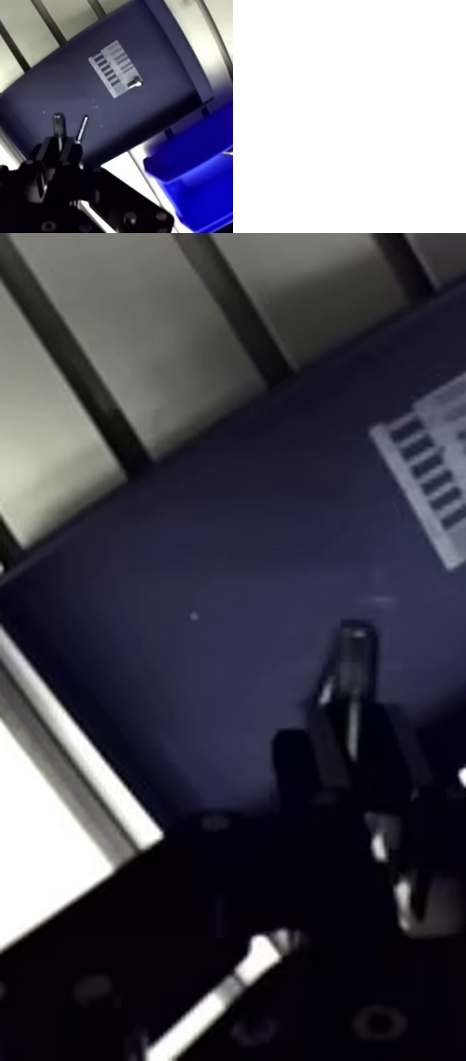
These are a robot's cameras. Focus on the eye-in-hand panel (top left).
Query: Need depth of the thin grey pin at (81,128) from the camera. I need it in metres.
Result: Somewhere near 0.259 metres.
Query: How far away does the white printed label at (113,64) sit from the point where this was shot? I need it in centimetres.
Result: The depth is 23.9 centimetres.
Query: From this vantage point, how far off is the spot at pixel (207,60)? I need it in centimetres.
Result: Looks like 24.4 centimetres.
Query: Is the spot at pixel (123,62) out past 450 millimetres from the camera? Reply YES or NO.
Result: NO
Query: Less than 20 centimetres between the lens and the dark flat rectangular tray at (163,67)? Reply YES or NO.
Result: NO
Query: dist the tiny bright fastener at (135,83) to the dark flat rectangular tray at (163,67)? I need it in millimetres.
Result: My estimate is 34 millimetres.
